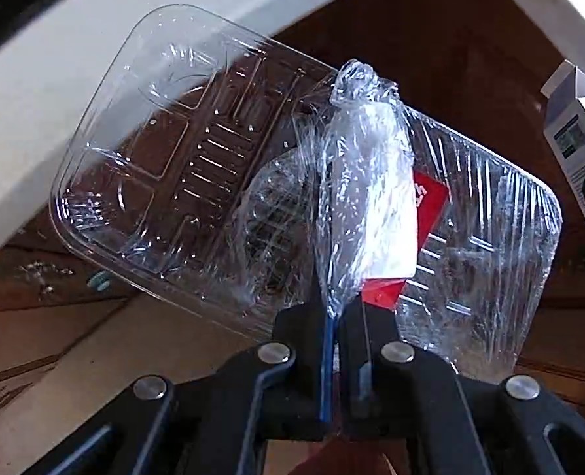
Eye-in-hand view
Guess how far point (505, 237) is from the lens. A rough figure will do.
Around 15 centimeters.

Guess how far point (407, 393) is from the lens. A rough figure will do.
Around 7 centimeters.

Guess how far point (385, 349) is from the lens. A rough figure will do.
Around 8 centimeters.

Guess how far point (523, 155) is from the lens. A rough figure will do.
Around 36 centimeters.

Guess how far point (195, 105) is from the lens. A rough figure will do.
Around 15 centimeters.

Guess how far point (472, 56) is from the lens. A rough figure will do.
Around 33 centimeters.

